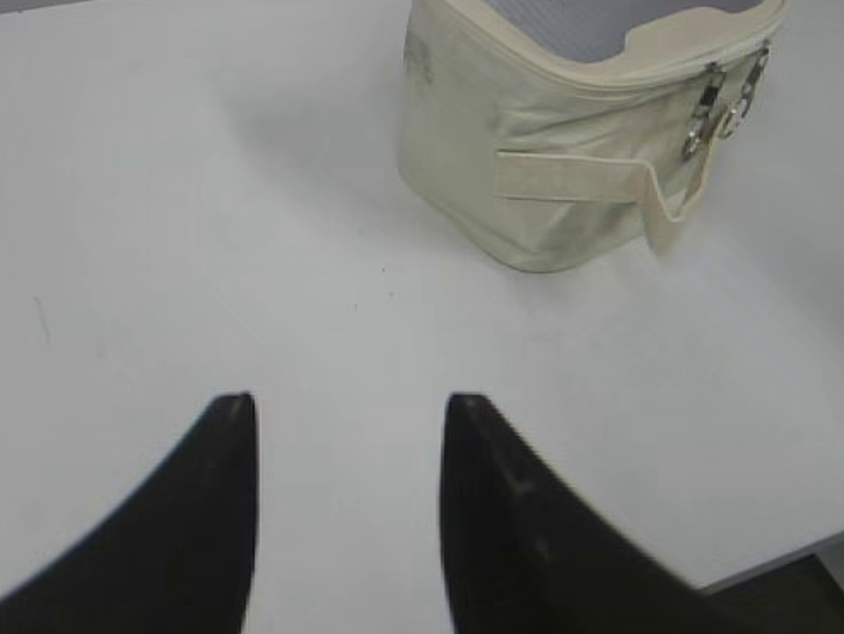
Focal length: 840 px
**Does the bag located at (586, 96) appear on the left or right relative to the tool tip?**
Right.

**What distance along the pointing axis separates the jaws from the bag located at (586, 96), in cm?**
About 27.8 cm.

